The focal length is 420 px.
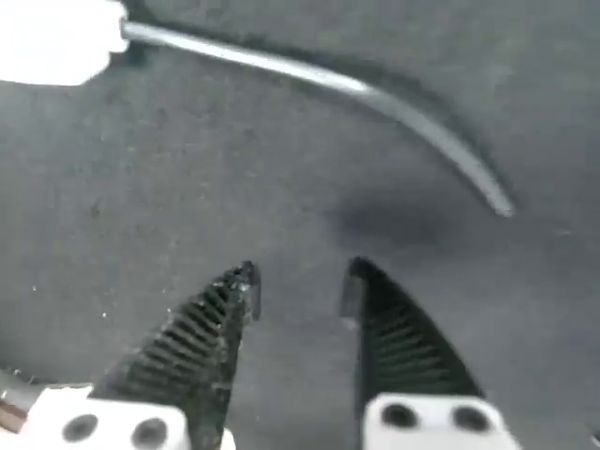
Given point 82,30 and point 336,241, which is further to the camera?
point 336,241

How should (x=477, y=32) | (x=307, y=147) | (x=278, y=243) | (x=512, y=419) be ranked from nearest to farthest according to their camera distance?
(x=477, y=32) < (x=307, y=147) < (x=278, y=243) < (x=512, y=419)

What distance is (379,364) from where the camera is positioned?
90 mm

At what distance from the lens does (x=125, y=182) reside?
0.150 metres

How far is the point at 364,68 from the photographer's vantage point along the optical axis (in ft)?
0.388

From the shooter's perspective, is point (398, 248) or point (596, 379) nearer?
point (398, 248)

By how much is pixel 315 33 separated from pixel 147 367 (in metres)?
0.092

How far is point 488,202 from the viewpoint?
0.448ft

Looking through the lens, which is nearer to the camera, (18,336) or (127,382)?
(127,382)

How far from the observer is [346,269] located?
15.9 centimetres

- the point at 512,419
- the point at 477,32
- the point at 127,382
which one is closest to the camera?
the point at 127,382

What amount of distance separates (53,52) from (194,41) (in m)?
0.042

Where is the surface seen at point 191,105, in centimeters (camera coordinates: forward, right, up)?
(13.0, -3.1, 3.5)

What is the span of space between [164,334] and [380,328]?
50mm

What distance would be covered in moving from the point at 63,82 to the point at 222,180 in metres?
0.055

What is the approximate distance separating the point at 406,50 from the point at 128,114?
0.280ft

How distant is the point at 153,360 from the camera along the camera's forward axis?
9.1cm

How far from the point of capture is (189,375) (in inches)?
3.49

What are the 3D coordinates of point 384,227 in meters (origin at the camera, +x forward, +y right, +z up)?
(0.147, 0.031, -0.003)

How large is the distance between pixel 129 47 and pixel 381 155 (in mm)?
80

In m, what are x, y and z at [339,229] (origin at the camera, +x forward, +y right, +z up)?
(0.149, 0.016, -0.004)

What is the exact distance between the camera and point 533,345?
17.0 centimetres

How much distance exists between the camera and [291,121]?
129 mm
